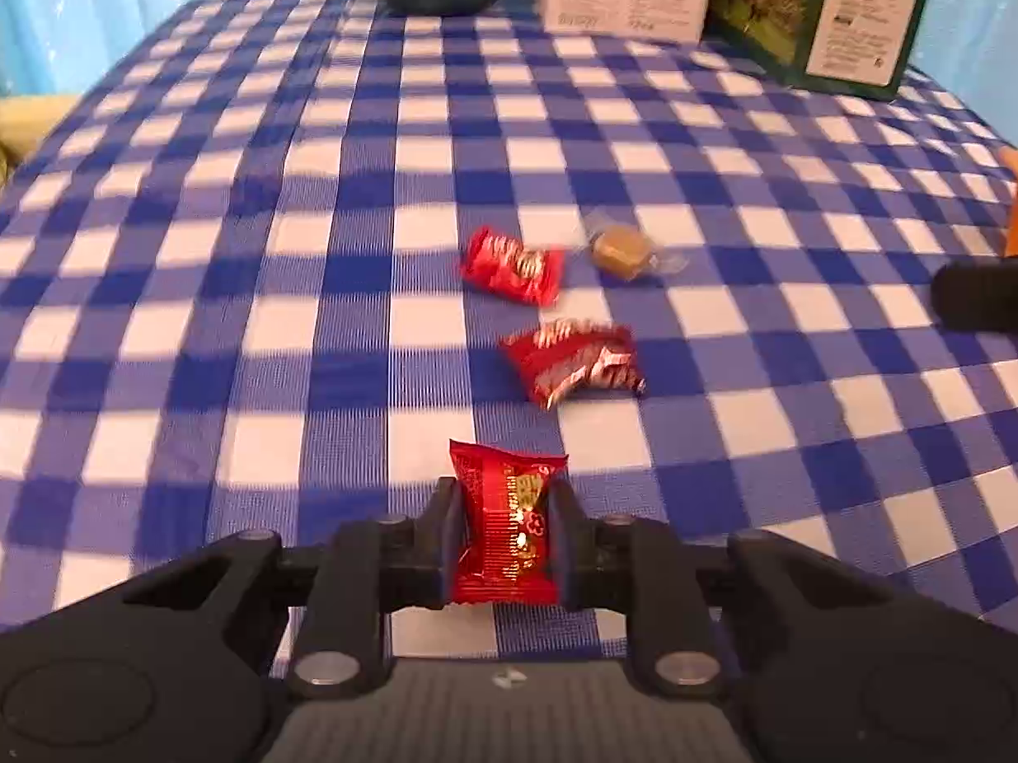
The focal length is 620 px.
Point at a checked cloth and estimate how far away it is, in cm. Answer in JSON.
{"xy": [210, 321], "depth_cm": 22.0}
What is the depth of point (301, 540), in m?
0.168
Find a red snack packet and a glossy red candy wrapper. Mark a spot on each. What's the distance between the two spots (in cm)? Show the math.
Red snack packet: pixel (504, 559), depth ≈ 14.1 cm
Glossy red candy wrapper: pixel (567, 354), depth ≈ 20.7 cm
Offset across the image ≈ 5.2 cm
Depth offset = 20.7 - 14.1 = 6.6 cm
Total distance = √(offset across the image² + depth offset²) = √(5.2² + 6.6²) = 8.4 cm
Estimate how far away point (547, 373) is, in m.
0.201
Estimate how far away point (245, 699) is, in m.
0.052
